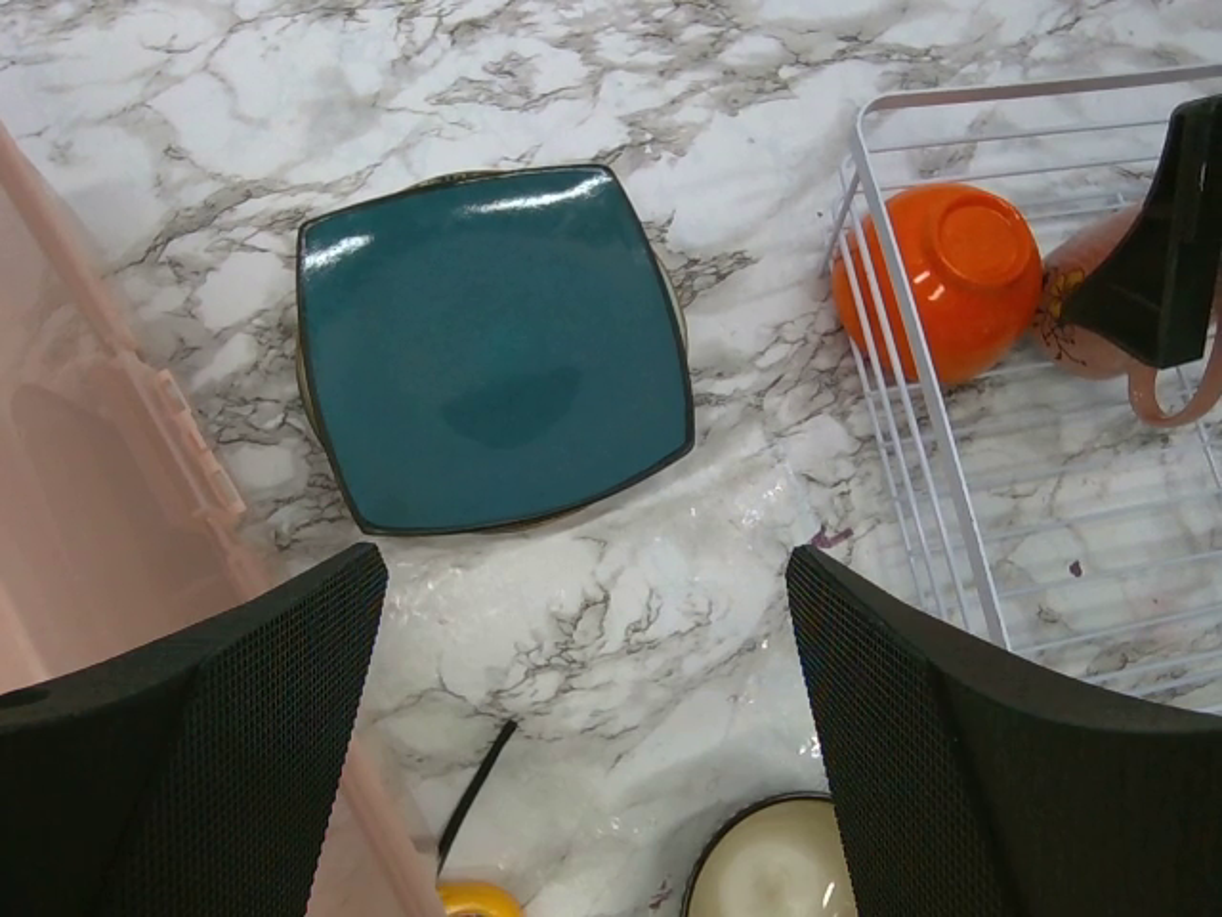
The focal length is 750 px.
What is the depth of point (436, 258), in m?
0.385
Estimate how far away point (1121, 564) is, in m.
0.427
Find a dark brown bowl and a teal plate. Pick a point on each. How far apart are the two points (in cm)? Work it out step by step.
Dark brown bowl: pixel (774, 881), depth ≈ 37.1 cm
Teal plate: pixel (493, 348), depth ≈ 38.2 cm
Difference in the image plane ≈ 30.3 cm
Depth difference = 38.2 - 37.1 = 1.1 cm
Total distance = √(difference in the image plane² + depth difference²) = √(30.3² + 1.1²) = 30.3 cm
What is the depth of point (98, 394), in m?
0.255
